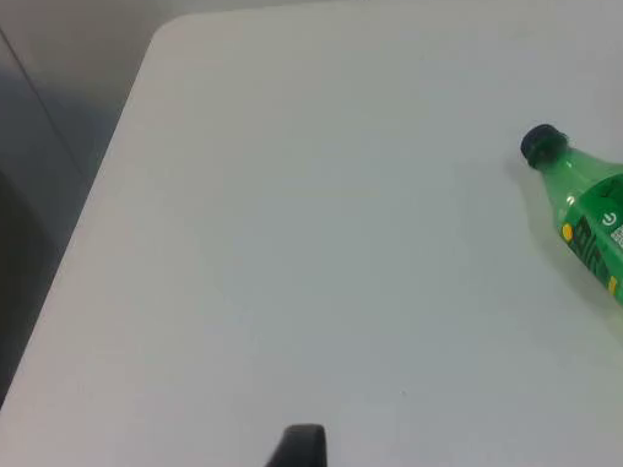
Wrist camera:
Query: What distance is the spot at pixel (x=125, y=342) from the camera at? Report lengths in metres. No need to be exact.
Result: 0.52 meters
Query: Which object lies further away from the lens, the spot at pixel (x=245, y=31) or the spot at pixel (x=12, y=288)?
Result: The spot at pixel (x=12, y=288)
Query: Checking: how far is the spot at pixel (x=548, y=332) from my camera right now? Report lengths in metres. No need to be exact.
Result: 0.46 meters
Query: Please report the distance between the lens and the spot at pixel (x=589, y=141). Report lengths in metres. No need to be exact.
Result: 0.57 meters
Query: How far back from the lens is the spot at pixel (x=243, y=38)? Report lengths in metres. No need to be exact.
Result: 0.76 meters
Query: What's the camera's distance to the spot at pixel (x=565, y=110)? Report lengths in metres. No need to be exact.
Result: 0.60 meters
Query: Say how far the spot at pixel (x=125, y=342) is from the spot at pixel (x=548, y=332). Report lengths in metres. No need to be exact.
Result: 0.28 meters
